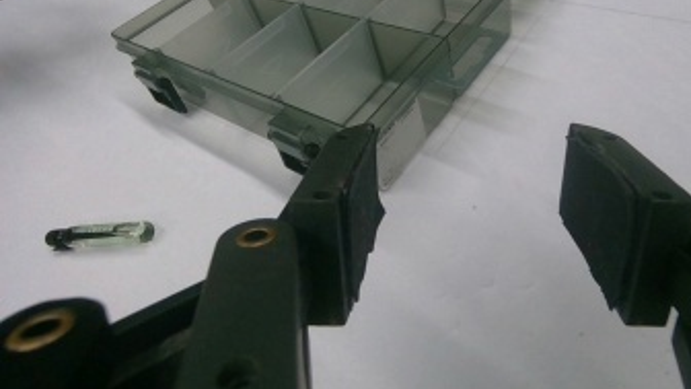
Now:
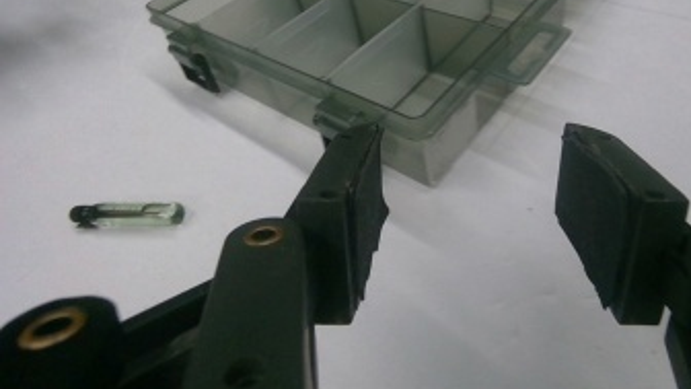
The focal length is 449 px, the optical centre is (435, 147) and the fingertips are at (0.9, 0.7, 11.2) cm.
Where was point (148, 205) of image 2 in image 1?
[119, 225]
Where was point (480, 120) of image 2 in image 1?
[429, 124]
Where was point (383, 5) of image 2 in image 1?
[335, 19]
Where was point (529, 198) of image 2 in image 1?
[475, 197]
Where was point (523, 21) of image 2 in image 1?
[462, 28]
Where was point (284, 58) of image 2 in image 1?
[240, 78]
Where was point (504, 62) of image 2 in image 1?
[446, 68]
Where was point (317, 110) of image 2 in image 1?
[270, 126]
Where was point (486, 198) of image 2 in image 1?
[435, 199]
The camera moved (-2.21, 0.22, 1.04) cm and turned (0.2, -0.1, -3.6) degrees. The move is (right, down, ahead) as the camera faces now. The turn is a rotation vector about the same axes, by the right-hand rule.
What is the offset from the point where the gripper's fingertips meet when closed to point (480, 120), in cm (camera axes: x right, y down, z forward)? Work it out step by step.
Match in image 1: (429, 124)
Lens distortion: small
Without the rotation = (429, 124) rotated by (-0.2, 0.1, 3.6) degrees = (431, 125)
Parallax in x = 431 - 480 = -49 px
Pixels from centre = 431 - 435 = -4 px
Depth = (focal length × move right - pixels from centre × move ahead) / parallax = (449 × (-2.21) - (-4) × 1.04) / (-49) = (-992.29 - (-4.16)) / (-49) = -988.13 / (-49) = 20.2 cm
Right of the camera = (x - centre x) × depth / focal length = (480 - 435) × 20.2 / 449 = 2.0 cm
Down from the camera = (y - centre y) × depth / focal length = (120 - 147) × 20.2 / 449 = -1.2 cm
Offset = (right, down, depth) - fingertips = (2.0, -1.2, 20.2) - (0.9, 0.7, 11.2) = (1.1, -1.9, 9.0) cm
Would the fingertips close on that exact spot? no
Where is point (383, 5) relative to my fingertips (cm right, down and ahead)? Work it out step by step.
Match in image 1: (335, 19)
Lens distortion: small
Without the rotation = (335, 19) rotated by (-0.2, 0.1, 3.6) degrees = (344, 15)
Parallax in x = 344 - 383 = -39 px
Pixels from centre = 344 - 435 = -91 px
Depth = (focal length × move right - pixels from centre × move ahead) / parallax = (449 × (-2.21) - (-91) × 1.04) / (-39) = (-992.29 - (-94.64)) / (-39) = -897.65 / (-39) = 23.0 cm
Right of the camera = (x - centre x) × depth / focal length = (383 - 435) × 23.0 / 449 = -2.7 cm
Down from the camera = (y - centre y) × depth / focal length = (5 - 147) × 23.0 / 449 = -7.3 cm
Offset = (right, down, depth) - fingertips = (-2.7, -7.3, 23.0) - (0.9, 0.7, 11.2) = (-3.6, -8.0, 11.8) cm
Would the fingertips close on that exact spot? no
